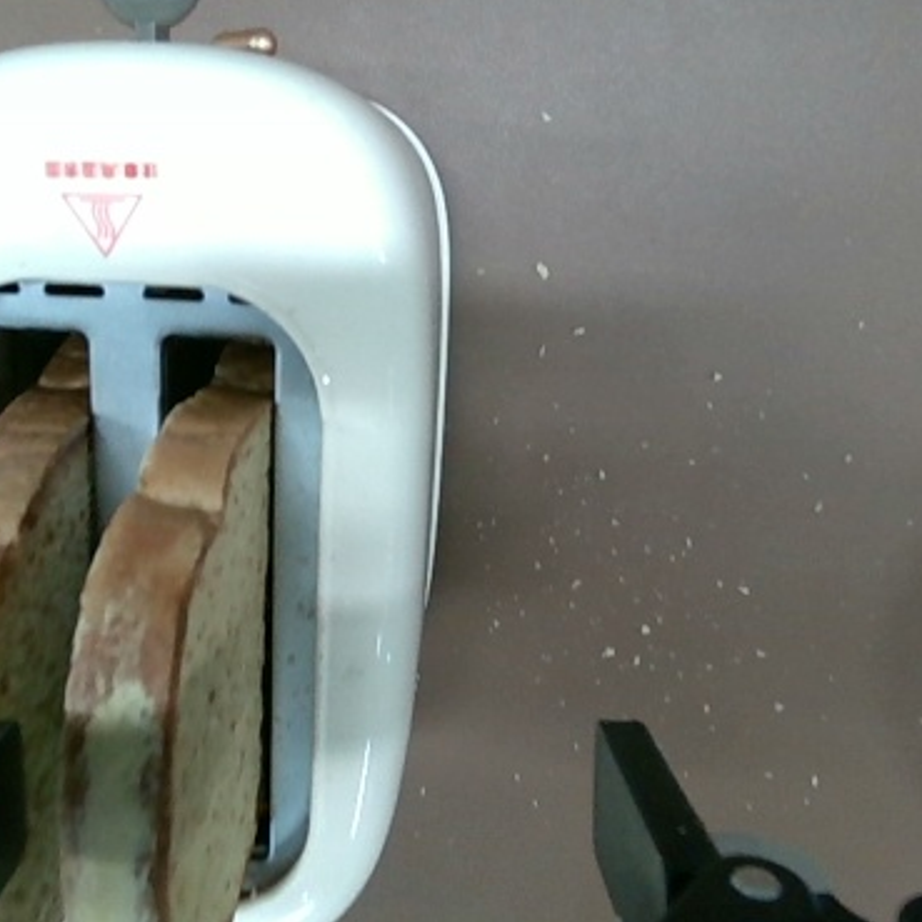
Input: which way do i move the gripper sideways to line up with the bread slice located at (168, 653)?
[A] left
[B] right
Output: [A] left
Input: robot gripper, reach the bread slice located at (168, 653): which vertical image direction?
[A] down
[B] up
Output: [B] up
